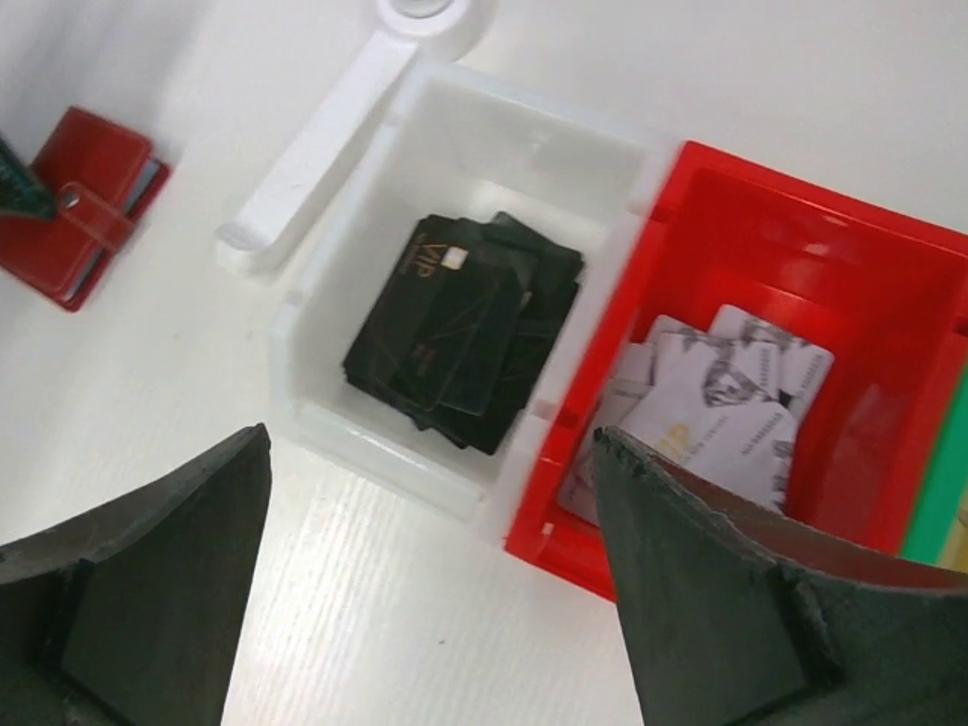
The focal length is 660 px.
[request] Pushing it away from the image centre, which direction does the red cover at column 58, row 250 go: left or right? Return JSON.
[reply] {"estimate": "left"}
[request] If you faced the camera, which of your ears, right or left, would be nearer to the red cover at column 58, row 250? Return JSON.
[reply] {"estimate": "right"}
